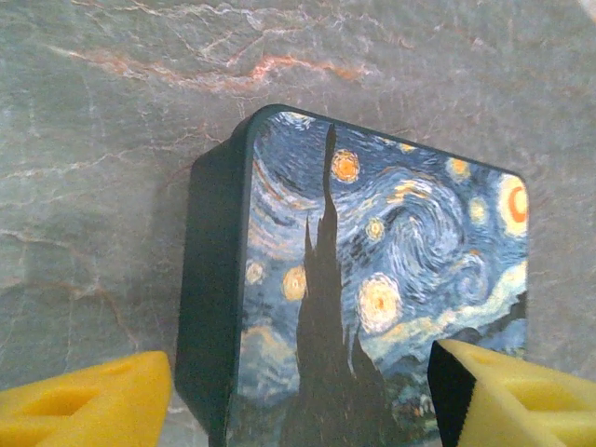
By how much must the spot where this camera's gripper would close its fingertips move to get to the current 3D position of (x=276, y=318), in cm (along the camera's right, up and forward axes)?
(-0.7, 0.4, 2.6)

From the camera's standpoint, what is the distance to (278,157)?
0.399 feet

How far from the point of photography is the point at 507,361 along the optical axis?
0.254 ft

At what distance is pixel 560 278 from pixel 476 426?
392 mm

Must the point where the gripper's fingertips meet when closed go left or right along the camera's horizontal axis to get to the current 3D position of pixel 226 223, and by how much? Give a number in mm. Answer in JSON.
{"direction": "left", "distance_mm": 24}

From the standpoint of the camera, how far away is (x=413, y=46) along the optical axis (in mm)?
270

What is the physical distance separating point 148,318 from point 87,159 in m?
0.08

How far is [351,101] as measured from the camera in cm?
23.7

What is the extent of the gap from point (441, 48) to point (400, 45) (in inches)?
1.88

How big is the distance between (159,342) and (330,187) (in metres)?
0.11

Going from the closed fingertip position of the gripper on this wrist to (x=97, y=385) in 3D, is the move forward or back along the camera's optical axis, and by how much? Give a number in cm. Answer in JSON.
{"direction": "back", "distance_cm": 2.2}

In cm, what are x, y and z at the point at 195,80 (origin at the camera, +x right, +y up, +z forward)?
(-5.0, 7.3, 18.4)

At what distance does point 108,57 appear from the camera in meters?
0.16

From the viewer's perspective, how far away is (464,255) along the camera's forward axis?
172 millimetres

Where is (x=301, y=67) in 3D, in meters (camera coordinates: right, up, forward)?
(0.005, 0.094, 0.218)

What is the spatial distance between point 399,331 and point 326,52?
172 millimetres

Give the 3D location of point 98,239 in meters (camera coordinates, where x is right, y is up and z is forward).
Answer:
(-0.085, -0.007, 0.159)

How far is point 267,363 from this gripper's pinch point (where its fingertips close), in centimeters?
2.8

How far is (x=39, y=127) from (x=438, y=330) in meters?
0.19

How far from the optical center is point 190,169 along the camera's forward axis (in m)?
0.18

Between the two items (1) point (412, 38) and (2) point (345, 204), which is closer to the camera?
(2) point (345, 204)

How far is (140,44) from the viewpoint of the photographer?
17.1cm

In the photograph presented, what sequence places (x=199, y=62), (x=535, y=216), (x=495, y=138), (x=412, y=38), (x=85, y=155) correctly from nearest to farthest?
(x=85, y=155) < (x=199, y=62) < (x=412, y=38) < (x=495, y=138) < (x=535, y=216)

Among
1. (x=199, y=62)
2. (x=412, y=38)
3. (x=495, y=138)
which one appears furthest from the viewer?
(x=495, y=138)

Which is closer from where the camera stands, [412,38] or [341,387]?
[341,387]

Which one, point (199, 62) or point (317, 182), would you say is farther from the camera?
point (199, 62)

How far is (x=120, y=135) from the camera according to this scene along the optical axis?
6.51 inches
